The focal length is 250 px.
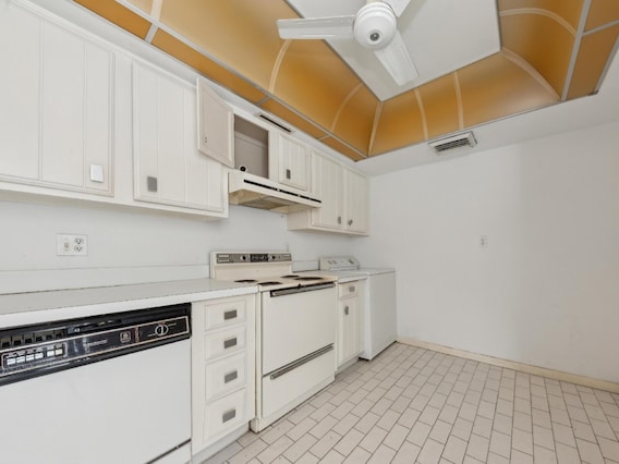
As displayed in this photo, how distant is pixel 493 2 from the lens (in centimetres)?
154

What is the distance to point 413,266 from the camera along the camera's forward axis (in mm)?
3100

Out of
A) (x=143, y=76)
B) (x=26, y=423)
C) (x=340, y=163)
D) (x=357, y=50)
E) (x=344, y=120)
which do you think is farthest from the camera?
(x=340, y=163)

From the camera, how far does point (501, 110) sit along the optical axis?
2.03 meters

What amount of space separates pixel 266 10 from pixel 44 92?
50.6 inches

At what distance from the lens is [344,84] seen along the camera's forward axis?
229cm

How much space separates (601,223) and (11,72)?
12.9 feet

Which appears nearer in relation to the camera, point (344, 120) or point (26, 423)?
point (26, 423)

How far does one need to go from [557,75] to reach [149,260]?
3123mm

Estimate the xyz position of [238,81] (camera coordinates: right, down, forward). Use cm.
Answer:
(-48, -103, 173)

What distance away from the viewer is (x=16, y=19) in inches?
43.9

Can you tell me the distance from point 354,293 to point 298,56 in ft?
7.01

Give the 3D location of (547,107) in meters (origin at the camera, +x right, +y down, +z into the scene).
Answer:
(1.91, -1.00, 1.86)

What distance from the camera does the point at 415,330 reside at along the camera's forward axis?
119 inches

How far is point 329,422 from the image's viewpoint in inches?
67.0

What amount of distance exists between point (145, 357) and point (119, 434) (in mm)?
297

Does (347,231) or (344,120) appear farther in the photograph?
(347,231)

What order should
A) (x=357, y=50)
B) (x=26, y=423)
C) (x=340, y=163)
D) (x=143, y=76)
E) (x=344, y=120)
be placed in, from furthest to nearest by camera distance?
1. (x=340, y=163)
2. (x=344, y=120)
3. (x=357, y=50)
4. (x=143, y=76)
5. (x=26, y=423)

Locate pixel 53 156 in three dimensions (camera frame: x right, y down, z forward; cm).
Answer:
(-115, -34, 119)

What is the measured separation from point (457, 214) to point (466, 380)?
1.71 m

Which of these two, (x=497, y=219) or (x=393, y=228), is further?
(x=393, y=228)

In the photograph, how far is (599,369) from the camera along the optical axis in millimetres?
1980

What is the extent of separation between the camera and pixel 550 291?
2.22m
